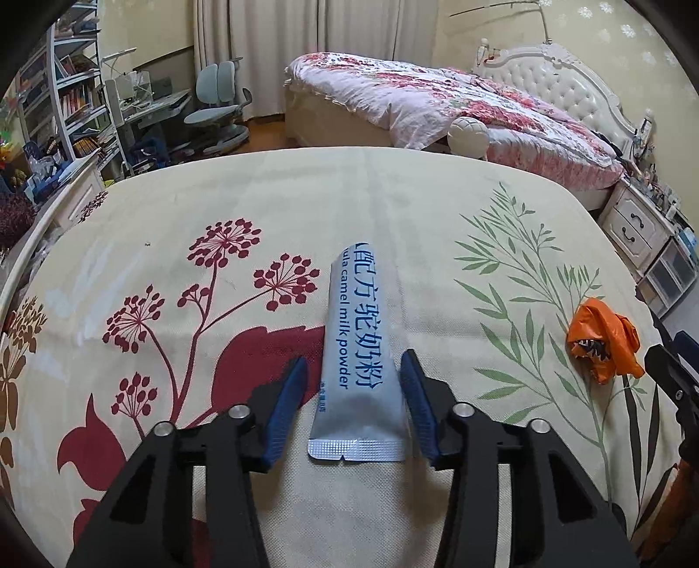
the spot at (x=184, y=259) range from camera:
0.17 meters
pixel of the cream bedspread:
(x=306, y=210)
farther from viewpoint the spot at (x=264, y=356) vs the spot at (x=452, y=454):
the spot at (x=264, y=356)
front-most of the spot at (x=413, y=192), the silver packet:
the silver packet
